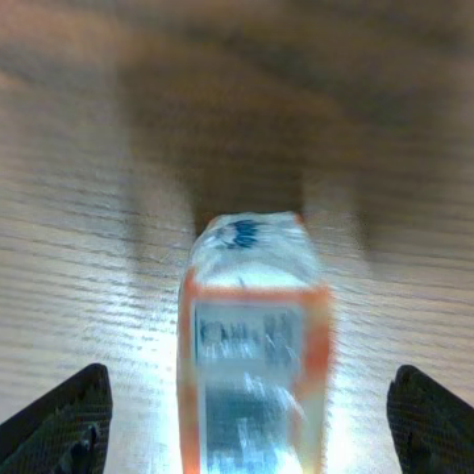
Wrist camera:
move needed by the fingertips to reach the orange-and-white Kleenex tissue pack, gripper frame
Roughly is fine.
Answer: 2 millimetres right, 29 millimetres up and 6 millimetres back, relative to the hand.
